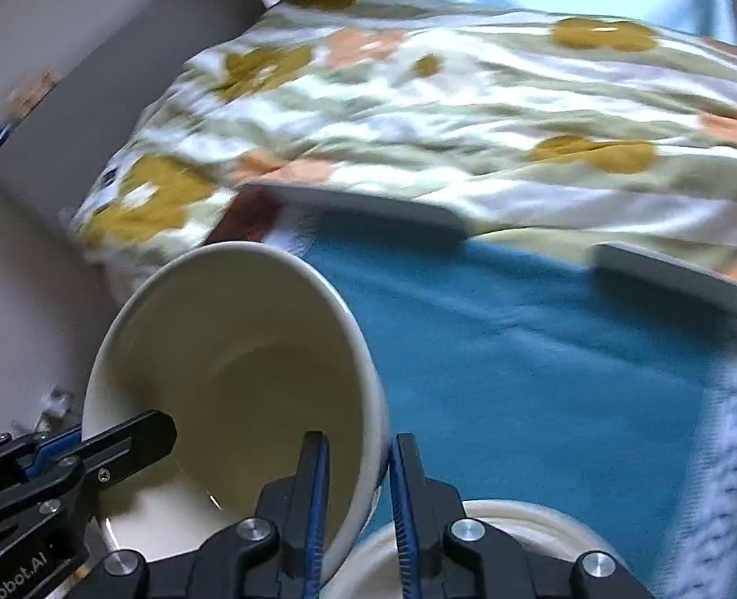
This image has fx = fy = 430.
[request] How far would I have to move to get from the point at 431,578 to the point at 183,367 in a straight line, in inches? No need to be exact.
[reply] About 5 inches.
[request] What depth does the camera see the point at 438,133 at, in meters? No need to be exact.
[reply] That's 0.75 meters.
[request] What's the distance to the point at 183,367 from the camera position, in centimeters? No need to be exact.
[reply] Estimated at 15 centimeters.
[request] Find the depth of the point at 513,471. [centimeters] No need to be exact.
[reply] Estimated at 26 centimeters.
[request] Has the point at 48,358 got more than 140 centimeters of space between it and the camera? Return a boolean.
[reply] False
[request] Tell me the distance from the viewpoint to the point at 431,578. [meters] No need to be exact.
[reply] Looks like 0.07 meters.
